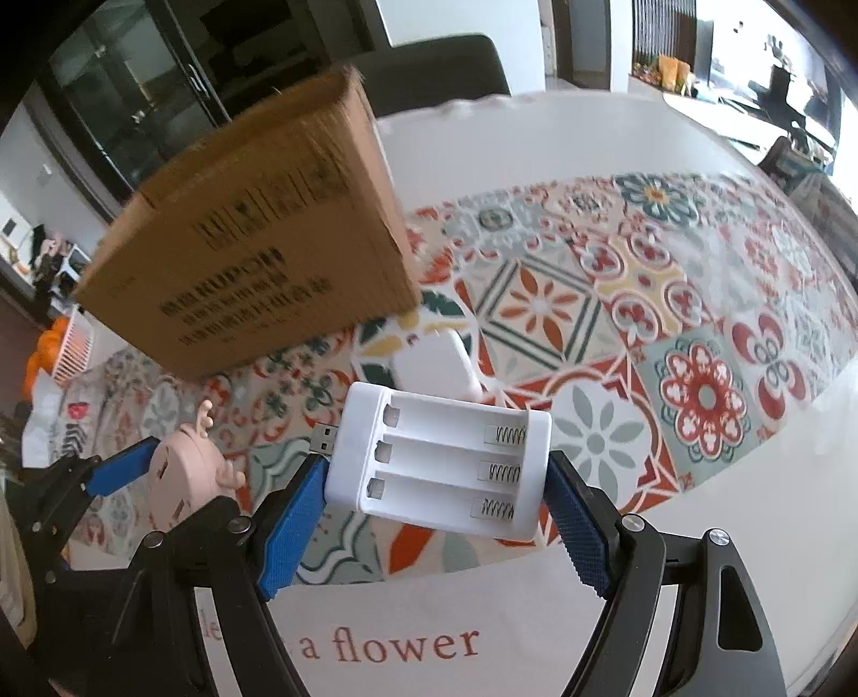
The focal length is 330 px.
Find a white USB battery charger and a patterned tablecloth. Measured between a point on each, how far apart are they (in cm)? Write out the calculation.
White USB battery charger: at (440, 461), depth ≈ 11.0 cm
Patterned tablecloth: at (671, 301), depth ≈ 19.8 cm
Offset across the image ≈ 19.4 cm
Depth offset = 19.8 - 11.0 = 8.8 cm
Straight-line distance = sqrt(offset across the image^2 + depth offset^2) = sqrt(19.4^2 + 8.8^2) = 21.3 cm
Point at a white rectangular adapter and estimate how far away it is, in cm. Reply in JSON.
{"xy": [437, 365], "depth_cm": 18.0}
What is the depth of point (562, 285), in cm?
22.0
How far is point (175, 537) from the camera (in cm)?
6.1
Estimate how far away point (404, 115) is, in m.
0.41
